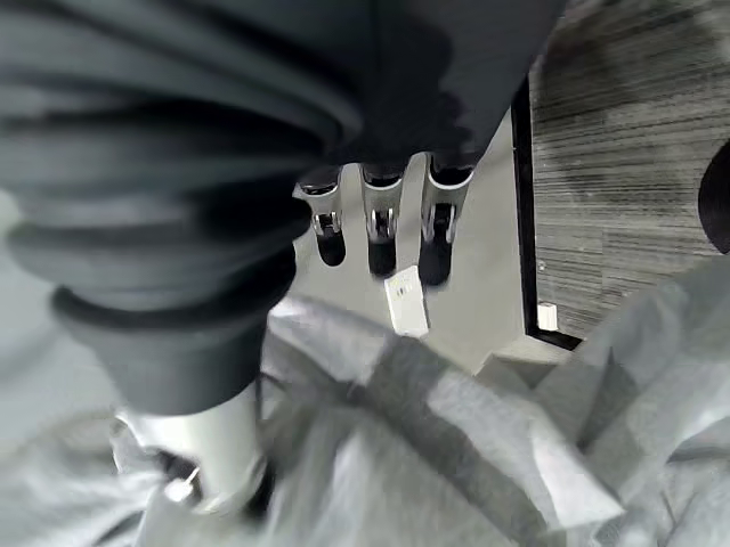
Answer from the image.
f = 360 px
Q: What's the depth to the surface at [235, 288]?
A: about 6.5 cm
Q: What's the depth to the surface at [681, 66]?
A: about 57.9 cm
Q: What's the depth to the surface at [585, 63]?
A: about 71.2 cm
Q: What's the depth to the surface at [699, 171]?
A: about 60.8 cm
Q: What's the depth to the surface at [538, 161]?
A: about 87.4 cm
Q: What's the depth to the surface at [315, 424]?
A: about 11.9 cm
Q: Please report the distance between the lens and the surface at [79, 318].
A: about 6.2 cm
